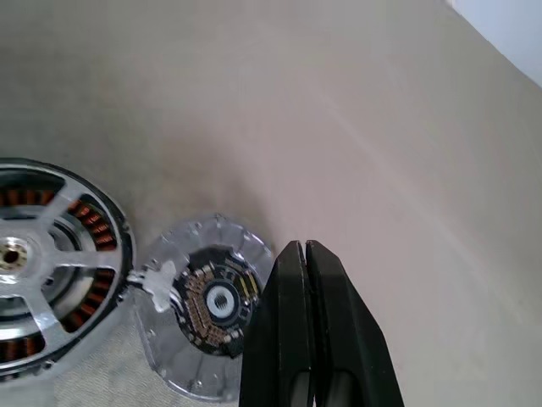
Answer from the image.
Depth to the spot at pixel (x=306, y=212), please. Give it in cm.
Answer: roughly 23.8 cm
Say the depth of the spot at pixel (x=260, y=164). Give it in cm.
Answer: roughly 24.5 cm
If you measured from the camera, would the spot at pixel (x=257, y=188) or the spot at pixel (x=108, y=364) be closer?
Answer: the spot at pixel (x=108, y=364)
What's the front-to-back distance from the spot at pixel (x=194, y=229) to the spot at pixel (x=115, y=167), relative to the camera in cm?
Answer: roughly 3.7 cm
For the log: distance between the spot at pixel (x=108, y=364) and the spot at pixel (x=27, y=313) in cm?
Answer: roughly 3.9 cm
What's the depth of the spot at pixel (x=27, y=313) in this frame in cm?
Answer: roughly 13.1 cm
